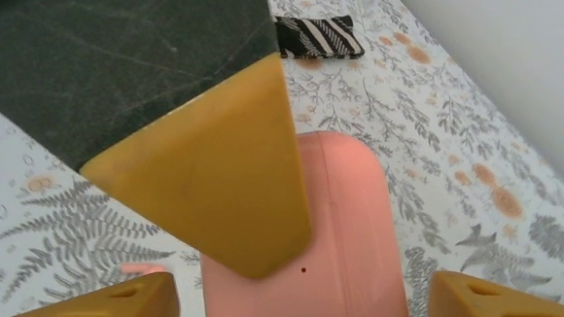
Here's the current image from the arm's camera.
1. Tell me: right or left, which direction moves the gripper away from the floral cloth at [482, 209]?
Left
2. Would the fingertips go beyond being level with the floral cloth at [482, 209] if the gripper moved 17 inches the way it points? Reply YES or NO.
YES
